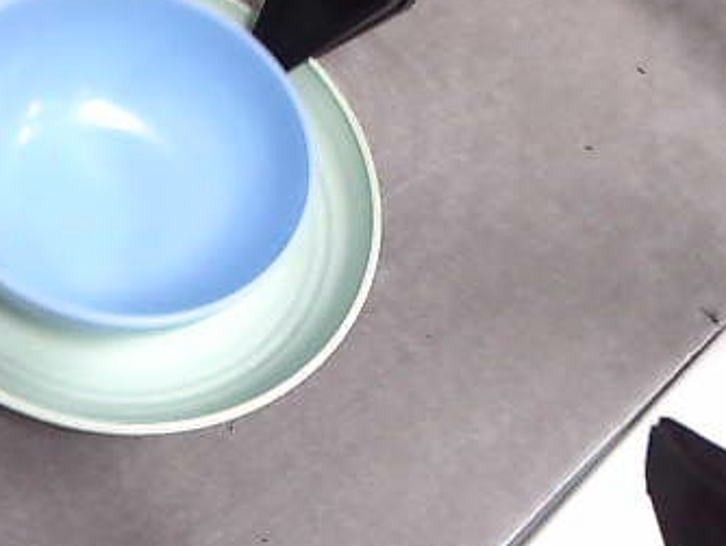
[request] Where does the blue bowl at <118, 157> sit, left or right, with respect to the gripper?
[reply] left
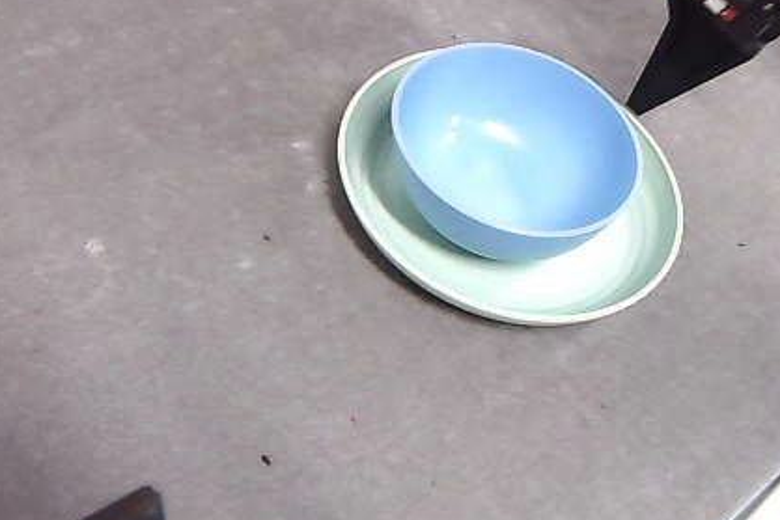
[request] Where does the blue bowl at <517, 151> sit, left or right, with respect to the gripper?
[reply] right
